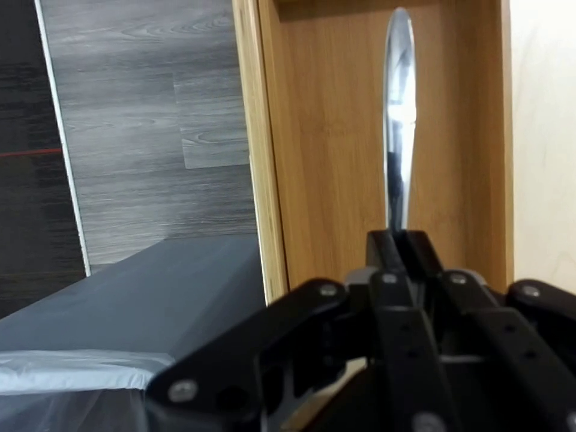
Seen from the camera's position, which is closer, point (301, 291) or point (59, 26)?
point (301, 291)

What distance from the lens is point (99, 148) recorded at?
1.14 meters

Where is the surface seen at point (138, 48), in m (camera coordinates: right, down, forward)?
(-0.355, -0.401, 1.082)

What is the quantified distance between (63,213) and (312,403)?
4.011 feet

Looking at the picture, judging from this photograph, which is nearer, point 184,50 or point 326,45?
point 326,45

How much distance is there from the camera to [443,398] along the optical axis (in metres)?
0.07

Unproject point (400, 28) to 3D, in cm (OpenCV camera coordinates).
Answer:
(4.3, -7.1, 16.4)

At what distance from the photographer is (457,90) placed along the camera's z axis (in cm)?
32.0

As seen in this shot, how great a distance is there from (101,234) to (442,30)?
1.08m

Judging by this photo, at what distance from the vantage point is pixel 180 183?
44.70 inches

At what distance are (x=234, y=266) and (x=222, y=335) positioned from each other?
0.72 meters

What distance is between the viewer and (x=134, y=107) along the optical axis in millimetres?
1111

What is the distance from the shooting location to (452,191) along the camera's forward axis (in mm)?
333

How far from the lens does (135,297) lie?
0.69 metres

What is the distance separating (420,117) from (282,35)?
0.395 feet

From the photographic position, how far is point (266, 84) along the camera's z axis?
0.29m

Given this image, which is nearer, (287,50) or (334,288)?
(334,288)

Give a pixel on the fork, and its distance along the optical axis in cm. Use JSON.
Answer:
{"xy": [399, 119], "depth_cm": 16.6}
